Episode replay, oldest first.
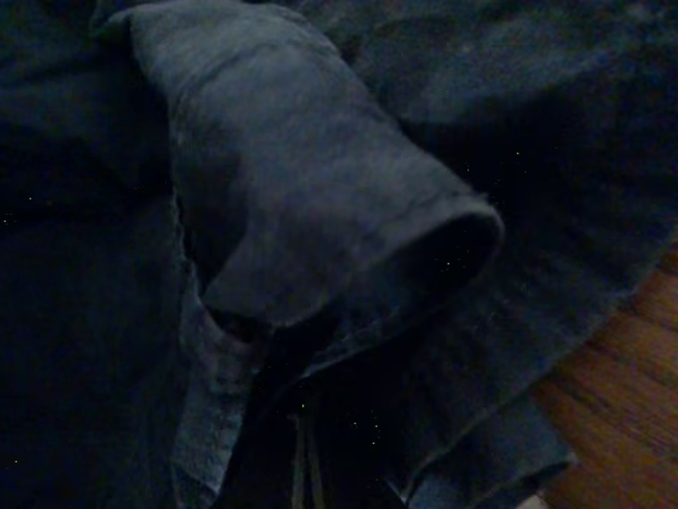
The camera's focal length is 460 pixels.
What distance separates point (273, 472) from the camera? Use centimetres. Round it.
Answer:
7
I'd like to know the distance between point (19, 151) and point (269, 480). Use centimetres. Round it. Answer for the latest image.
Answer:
20
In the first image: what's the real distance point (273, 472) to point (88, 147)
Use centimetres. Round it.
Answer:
18
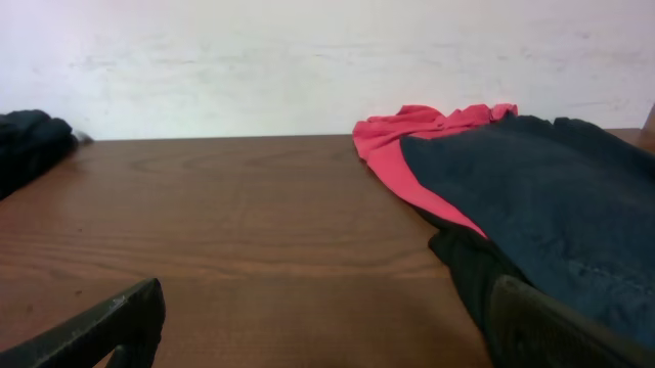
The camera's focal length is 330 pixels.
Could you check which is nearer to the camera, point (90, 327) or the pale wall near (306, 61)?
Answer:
point (90, 327)
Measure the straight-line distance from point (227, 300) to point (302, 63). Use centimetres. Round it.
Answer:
40
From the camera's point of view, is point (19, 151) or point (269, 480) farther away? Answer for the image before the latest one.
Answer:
point (19, 151)
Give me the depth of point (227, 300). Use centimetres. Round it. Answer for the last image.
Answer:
30
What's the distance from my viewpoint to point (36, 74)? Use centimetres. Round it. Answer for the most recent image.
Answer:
58
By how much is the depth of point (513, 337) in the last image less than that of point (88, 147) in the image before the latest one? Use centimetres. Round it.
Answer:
12
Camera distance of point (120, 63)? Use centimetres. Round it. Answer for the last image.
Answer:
56
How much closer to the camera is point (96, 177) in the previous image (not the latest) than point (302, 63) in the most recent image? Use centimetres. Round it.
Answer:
35
